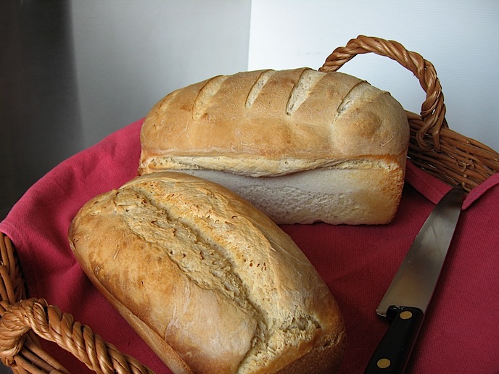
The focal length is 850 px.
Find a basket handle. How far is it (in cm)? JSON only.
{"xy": [412, 65], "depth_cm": 75.8}
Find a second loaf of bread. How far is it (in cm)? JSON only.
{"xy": [215, 294], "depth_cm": 56.0}
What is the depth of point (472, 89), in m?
0.938
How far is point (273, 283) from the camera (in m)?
0.570
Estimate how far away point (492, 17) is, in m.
0.893
